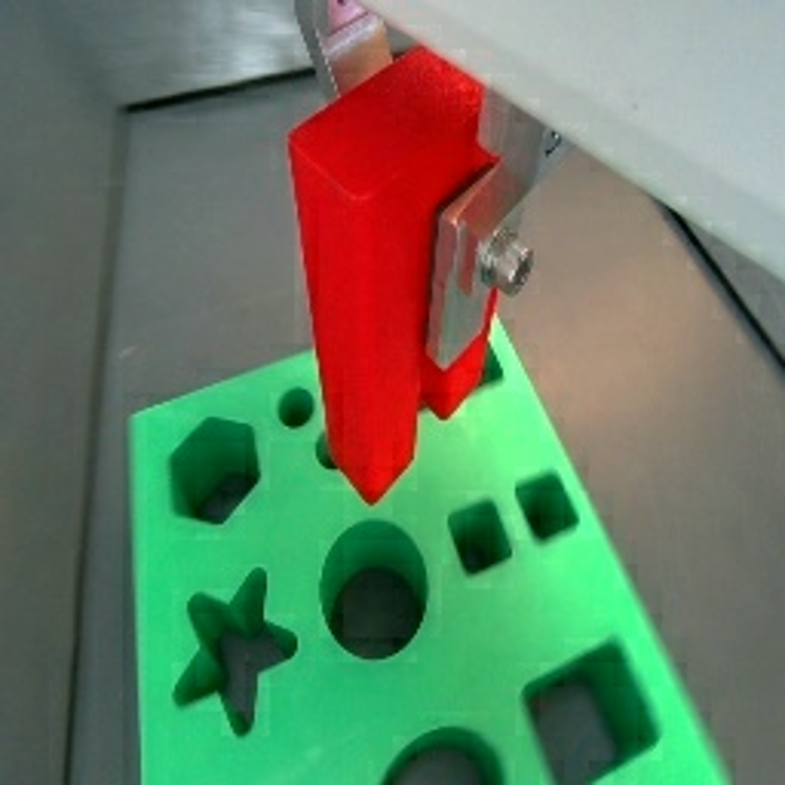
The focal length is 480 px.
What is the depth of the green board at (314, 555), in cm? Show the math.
Physical size ≈ 23.9 cm
Opposite edges: (136, 555), (611, 555)
Size in the image = 611 - 136 = 475 px
Distance = focal length · physical size / size in the image = 480 · 23.9 / 475 = 24.2 cm
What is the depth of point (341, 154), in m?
0.104
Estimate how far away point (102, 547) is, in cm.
29.6
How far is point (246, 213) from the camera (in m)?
0.439
